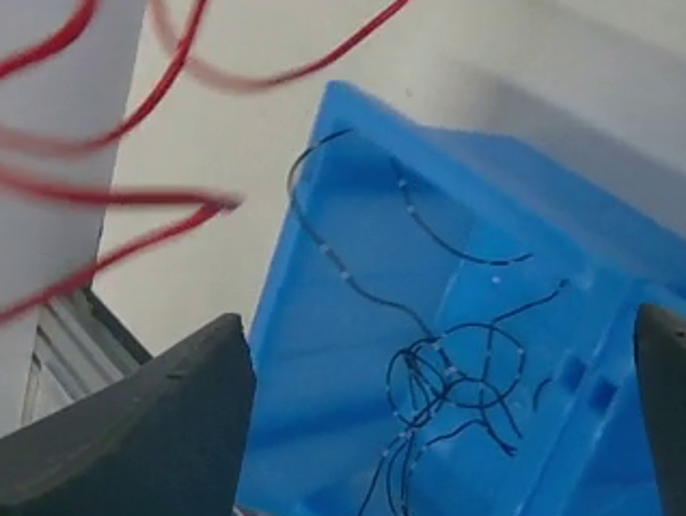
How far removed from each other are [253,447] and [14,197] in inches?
17.37

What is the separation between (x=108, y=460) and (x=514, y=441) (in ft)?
1.089

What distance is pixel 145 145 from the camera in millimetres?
667

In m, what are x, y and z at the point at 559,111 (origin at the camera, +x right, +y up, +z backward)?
(0.100, 0.068, -0.376)

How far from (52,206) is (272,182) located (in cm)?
31.0

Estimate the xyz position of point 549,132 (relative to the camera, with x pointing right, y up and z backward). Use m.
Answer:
(0.096, 0.058, -0.381)

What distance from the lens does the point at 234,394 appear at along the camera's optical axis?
0.140 metres

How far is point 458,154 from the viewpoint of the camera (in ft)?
0.940

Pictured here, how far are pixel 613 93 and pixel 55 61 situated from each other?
510mm

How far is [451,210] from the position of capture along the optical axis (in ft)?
1.294

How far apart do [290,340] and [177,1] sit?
344 millimetres

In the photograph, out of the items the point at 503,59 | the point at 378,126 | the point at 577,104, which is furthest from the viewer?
the point at 503,59

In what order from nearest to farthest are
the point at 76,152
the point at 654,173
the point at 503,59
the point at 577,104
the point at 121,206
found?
the point at 654,173 < the point at 577,104 < the point at 503,59 < the point at 121,206 < the point at 76,152

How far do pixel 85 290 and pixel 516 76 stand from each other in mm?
517

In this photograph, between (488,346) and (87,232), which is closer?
(488,346)

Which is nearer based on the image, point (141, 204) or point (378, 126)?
point (378, 126)

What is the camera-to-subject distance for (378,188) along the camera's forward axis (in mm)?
359

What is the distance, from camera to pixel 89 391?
0.748 meters

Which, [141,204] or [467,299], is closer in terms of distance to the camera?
[467,299]

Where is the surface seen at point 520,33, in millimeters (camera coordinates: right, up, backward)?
(85, 107, -391)

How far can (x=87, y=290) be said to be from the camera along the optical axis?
78.8 cm

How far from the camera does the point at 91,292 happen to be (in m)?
0.776

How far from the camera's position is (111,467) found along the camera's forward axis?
93 mm
